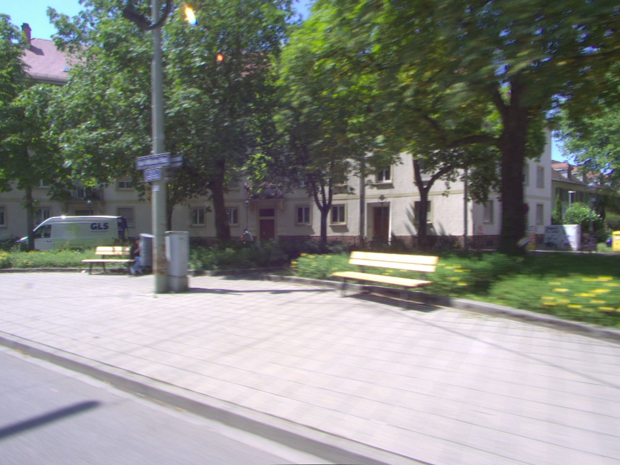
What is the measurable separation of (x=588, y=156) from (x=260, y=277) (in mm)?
37409

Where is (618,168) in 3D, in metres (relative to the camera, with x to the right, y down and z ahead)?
(27.46, -5.48, 33.58)

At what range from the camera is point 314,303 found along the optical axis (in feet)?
23.4

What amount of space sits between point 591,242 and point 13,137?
27.2m

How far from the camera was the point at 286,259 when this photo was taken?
13036mm

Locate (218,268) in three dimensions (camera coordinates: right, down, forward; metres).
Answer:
(-2.74, 1.04, 11.47)

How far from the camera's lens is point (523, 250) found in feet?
34.0

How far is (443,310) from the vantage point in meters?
6.30

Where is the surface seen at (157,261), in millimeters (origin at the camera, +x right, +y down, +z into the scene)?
(-3410, 621, 8557)

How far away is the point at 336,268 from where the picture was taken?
8886 mm

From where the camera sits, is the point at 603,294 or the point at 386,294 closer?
the point at 603,294

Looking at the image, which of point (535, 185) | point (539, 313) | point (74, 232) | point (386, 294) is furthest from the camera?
point (535, 185)

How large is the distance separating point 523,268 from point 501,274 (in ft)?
4.06

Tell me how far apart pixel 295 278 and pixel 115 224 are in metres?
16.6

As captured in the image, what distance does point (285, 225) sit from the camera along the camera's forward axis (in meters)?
32.1

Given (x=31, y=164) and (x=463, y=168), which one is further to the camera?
(x=463, y=168)

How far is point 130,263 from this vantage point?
38.4 feet

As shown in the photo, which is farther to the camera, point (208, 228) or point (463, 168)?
point (208, 228)

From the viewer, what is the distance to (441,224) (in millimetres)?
27033

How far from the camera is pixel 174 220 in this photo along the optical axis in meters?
33.2

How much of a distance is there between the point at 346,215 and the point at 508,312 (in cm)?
2503

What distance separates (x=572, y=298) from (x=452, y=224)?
22.6 m

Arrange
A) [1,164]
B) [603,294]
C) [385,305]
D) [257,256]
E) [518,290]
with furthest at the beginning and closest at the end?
[1,164] > [257,256] > [385,305] > [518,290] > [603,294]
